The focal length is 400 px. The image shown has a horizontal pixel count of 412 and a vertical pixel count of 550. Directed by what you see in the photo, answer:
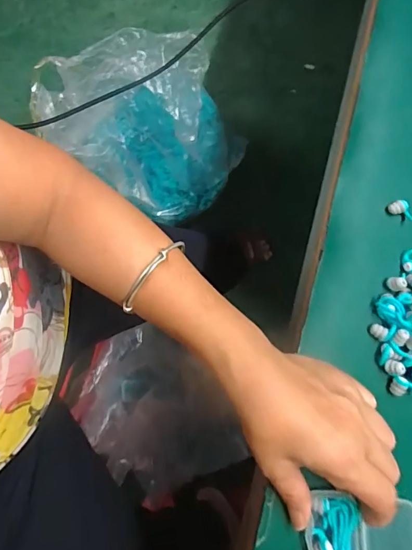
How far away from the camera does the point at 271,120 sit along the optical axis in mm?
1113

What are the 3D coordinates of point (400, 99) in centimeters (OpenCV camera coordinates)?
(17.7, -16.9, 37.1)

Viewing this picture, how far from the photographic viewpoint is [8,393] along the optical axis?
333mm

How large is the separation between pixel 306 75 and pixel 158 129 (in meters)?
0.520

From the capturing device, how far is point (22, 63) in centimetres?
95.9

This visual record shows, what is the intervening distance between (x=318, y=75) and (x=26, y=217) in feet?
3.608

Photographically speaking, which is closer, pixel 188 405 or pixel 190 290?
pixel 190 290

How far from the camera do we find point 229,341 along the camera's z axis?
0.292 m

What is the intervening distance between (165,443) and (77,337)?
381mm

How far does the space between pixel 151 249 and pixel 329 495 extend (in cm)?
21.3

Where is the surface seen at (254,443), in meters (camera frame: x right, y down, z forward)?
(0.027, 0.104, 0.303)

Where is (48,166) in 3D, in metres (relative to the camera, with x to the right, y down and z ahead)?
(-0.115, -0.080, 0.264)

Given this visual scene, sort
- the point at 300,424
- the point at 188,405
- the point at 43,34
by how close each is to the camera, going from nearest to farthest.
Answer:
1. the point at 300,424
2. the point at 188,405
3. the point at 43,34

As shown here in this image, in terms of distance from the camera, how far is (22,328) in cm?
33.8

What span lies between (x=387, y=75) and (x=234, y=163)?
67.6 cm

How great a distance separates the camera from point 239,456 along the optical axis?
0.868 metres

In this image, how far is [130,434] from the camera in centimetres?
81.7

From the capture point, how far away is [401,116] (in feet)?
1.219

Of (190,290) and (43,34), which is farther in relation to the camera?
(43,34)

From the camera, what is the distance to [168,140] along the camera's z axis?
0.901 meters

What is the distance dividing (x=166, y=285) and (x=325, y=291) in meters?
0.139

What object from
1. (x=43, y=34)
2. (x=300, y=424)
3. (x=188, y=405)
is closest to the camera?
(x=300, y=424)
